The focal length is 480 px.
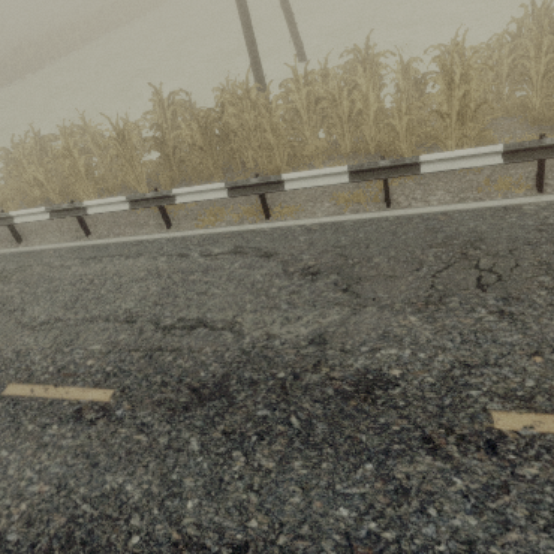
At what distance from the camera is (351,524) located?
14.0ft

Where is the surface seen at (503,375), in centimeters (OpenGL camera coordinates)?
(210, -91, -508)

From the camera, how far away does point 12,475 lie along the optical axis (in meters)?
5.20

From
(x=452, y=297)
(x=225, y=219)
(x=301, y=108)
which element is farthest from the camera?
(x=301, y=108)

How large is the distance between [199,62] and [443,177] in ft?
56.3

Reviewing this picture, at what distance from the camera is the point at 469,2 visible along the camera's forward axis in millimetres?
17866

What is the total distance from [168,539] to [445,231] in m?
5.16

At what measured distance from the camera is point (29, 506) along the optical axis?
487 cm

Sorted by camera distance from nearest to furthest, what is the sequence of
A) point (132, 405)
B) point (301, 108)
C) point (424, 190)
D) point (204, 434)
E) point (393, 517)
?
1. point (393, 517)
2. point (204, 434)
3. point (132, 405)
4. point (424, 190)
5. point (301, 108)

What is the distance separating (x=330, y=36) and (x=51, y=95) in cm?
1667

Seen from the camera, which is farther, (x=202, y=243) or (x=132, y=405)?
(x=202, y=243)

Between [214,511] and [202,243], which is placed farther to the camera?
[202,243]

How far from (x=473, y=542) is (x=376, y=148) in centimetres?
713

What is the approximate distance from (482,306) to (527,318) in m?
0.43

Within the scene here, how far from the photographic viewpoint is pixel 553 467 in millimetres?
4363

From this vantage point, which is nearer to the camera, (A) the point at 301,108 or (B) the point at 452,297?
(B) the point at 452,297

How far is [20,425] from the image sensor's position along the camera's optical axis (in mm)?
5715

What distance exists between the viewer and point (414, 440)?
4719mm

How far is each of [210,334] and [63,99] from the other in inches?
913

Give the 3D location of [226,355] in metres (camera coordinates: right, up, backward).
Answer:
(-0.65, -0.95, -5.95)

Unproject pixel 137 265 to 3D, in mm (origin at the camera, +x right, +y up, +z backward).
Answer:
(-2453, 204, -8033)

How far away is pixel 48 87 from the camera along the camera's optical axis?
27.4m

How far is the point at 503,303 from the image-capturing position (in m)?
5.77
